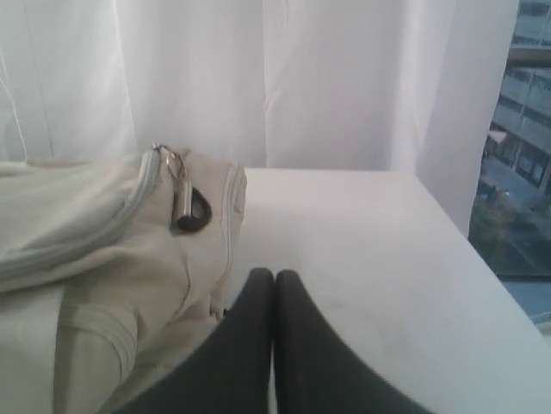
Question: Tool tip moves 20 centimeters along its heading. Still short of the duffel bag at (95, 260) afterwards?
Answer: No

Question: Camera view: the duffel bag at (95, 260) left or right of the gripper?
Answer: left

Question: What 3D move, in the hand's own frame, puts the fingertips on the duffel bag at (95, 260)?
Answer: Left 10.6 centimeters; down 5.9 centimeters; forward 12.7 centimeters

